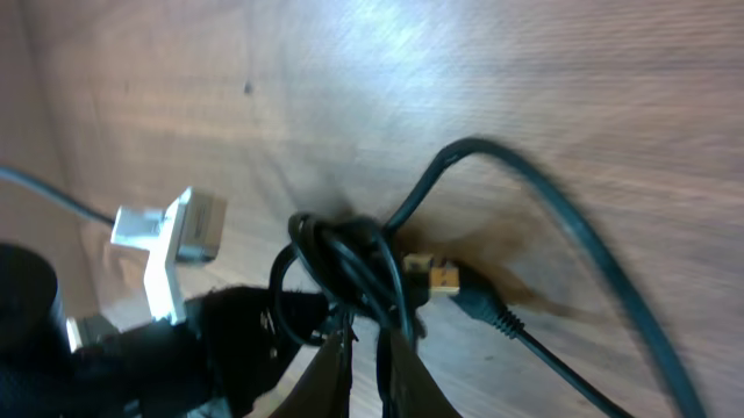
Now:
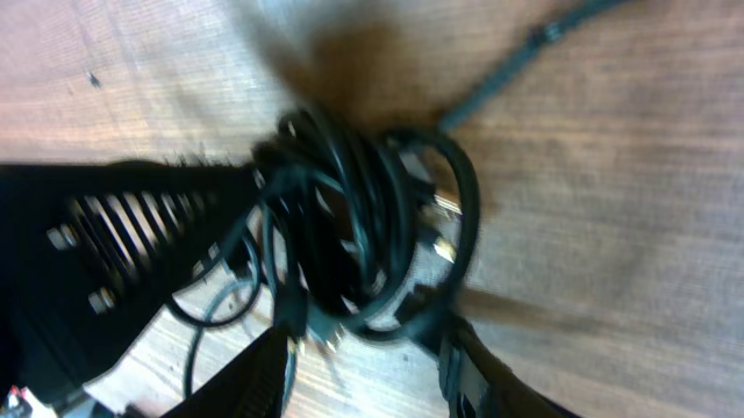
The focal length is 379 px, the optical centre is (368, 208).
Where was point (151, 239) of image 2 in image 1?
moved
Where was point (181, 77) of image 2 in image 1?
[333, 97]
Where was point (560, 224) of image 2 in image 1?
[659, 259]
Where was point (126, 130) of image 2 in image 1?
[265, 132]
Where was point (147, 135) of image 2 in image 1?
[284, 138]
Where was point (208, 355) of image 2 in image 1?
hidden
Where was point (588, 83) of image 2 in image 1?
[703, 151]
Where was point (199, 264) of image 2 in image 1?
moved
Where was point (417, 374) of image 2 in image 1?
[497, 375]
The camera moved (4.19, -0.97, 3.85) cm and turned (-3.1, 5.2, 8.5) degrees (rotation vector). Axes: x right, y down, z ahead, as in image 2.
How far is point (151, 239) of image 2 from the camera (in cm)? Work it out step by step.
In image 1: it moved, so can't triangulate
Depth ≈ 12.1 cm
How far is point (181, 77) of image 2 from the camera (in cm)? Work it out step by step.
In image 1: (333, 97)
Lens distortion: small
With the camera's turn undone = (333, 97) rotated by (3.1, -5.2, -8.5) degrees = (279, 82)
Parallax in x = 279 - 181 = 98 px
Pixels from centre = 279 - 368 = -89 px
Depth = (focal length · move right - pixels from centre · move ahead) / parallax = (379 · 4.19 - (-89) · 3.85) / 98 = (1588.01 - (-342.65)) / 98 = 1930.66 / 98 = 19.7 cm
